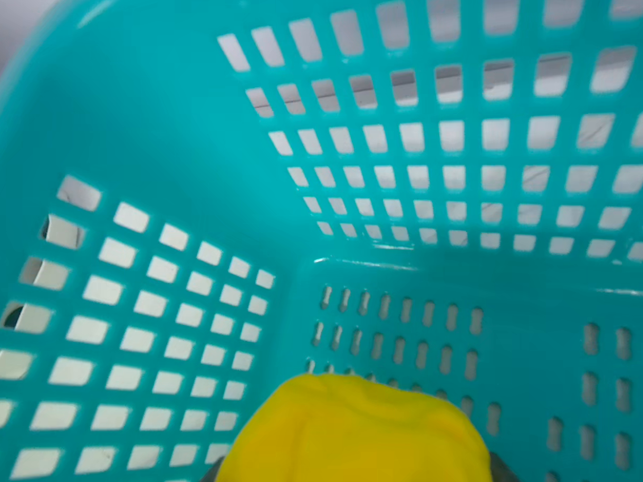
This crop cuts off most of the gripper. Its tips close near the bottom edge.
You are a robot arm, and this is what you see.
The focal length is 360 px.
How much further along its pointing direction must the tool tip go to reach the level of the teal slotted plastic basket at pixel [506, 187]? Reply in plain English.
The remaining forward travel before the fingers are even with the teal slotted plastic basket is 43 millimetres.
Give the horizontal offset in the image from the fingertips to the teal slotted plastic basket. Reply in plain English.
In the left-right direction, the teal slotted plastic basket is displaced from the claw by 44 millimetres right.
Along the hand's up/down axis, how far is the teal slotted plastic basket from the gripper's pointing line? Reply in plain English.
The vertical component of the teal slotted plastic basket's offset from the gripper axis, in the wrist image, is 62 millimetres up.
